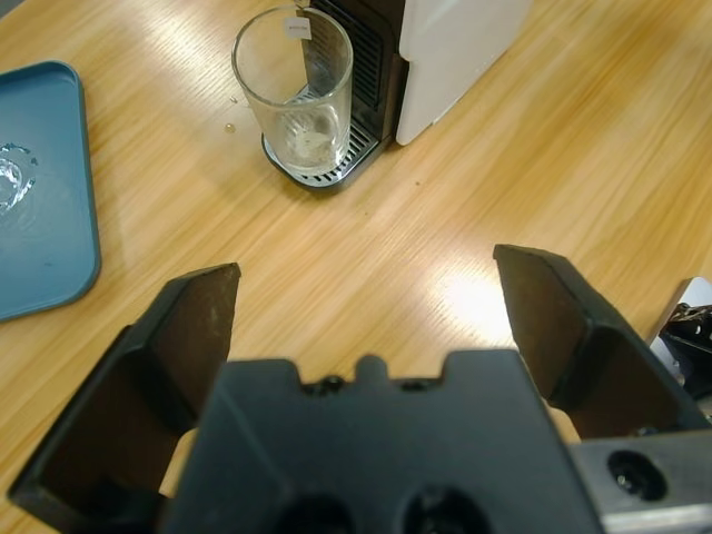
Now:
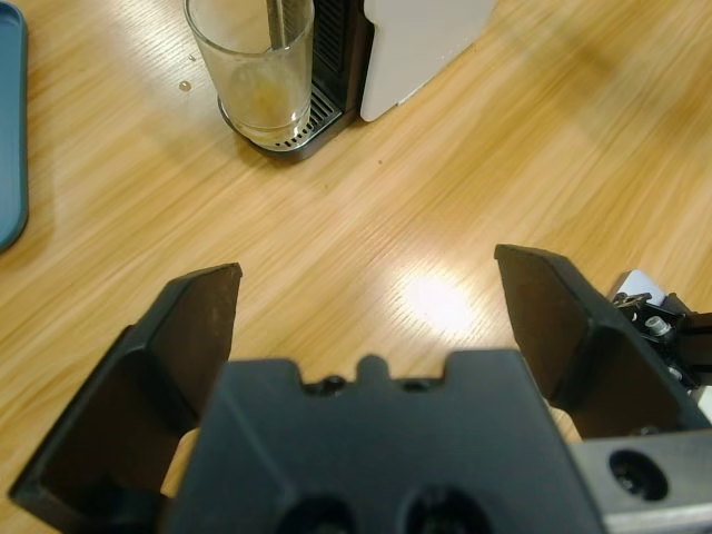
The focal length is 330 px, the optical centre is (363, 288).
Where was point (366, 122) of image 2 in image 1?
[402, 146]
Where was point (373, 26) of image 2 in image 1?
[408, 63]
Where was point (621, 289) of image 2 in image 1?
[682, 299]
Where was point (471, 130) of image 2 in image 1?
[510, 141]
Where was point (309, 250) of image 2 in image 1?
[354, 277]
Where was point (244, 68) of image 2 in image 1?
[289, 117]
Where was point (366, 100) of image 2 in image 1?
[402, 127]
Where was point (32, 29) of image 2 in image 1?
[87, 85]
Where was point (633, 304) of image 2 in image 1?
[696, 317]
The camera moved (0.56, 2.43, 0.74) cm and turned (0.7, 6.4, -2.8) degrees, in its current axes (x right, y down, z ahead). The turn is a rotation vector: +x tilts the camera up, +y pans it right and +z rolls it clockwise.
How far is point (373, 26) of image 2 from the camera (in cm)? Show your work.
Match in image 1: (408, 63)
Lens distortion: small
Without the rotation = (408, 63) rotated by (-0.7, -6.4, 2.8) degrees = (381, 73)
Disparity in y = 73 - 26 = 47 px
Pixels from centre = 73 - 288 = -215 px
Depth = (focal length · move down - pixels from centre · move ahead) / disparity = (330 · 2.43 - (-215) · 0.74) / 47 = (801.9 - (-159.1)) / 47 = 961 / 47 = 20.4 cm
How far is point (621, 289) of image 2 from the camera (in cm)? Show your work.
Match in image 1: (682, 299)
Lens distortion: small
Without the rotation = (682, 299) rotated by (-0.7, -6.4, 2.8) degrees = (617, 315)
Disparity in y = 315 - 289 = 26 px
Pixels from centre = 315 - 288 = 27 px
Depth = (focal length · move down - pixels from centre · move ahead) / disparity = (330 · 2.43 - 27 · 0.74) / 26 = (801.9 - 19.98) / 26 = 781.92 / 26 = 30.1 cm
